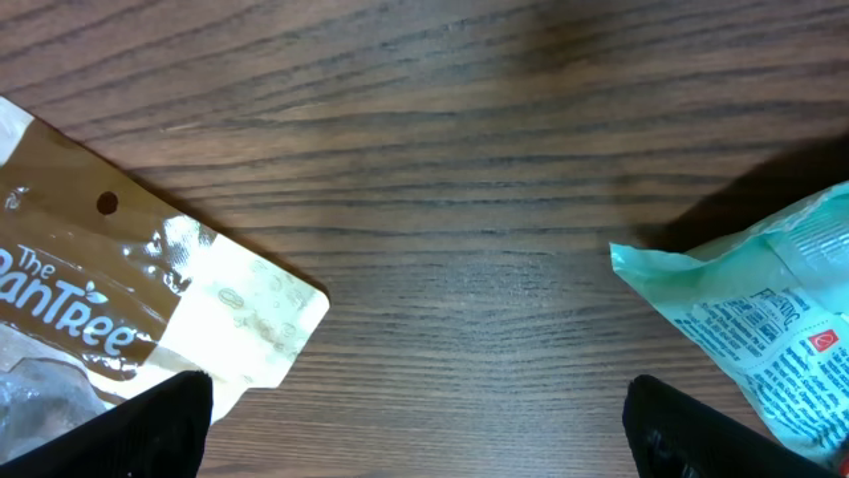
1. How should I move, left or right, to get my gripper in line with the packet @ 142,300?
Left.
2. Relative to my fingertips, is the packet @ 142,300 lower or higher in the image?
Higher.
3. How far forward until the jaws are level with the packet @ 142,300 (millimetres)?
About 58mm.
